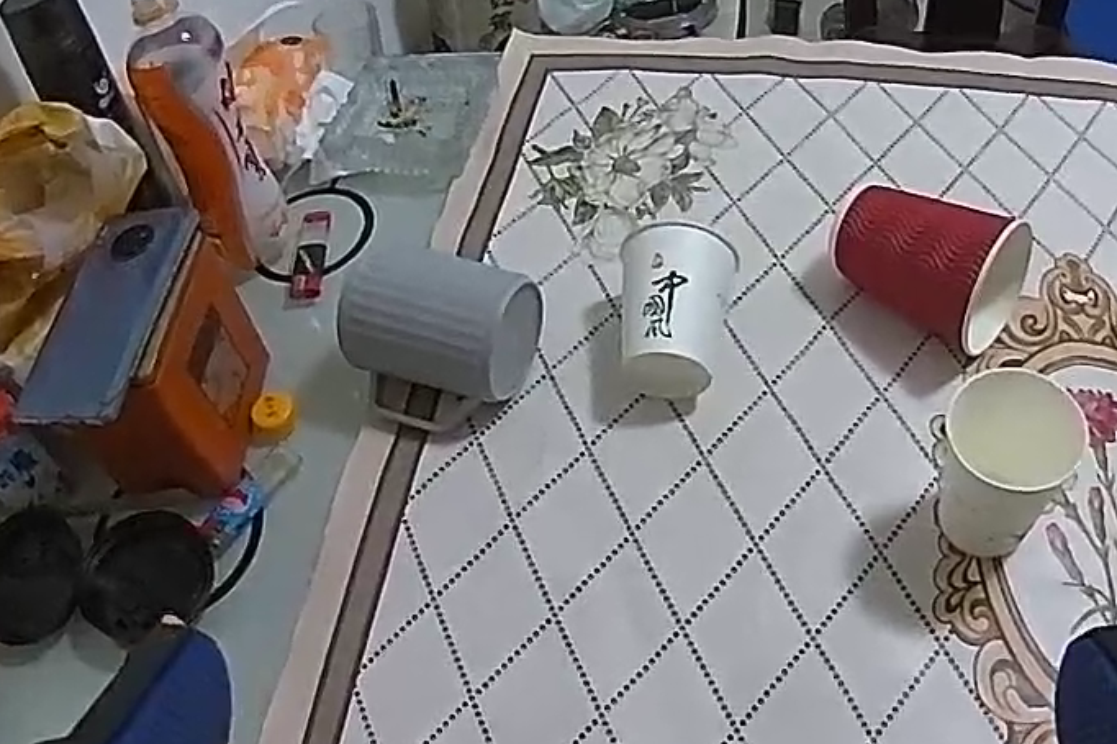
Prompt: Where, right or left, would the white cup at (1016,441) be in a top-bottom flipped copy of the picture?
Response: right

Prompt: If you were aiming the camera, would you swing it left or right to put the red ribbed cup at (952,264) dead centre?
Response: right

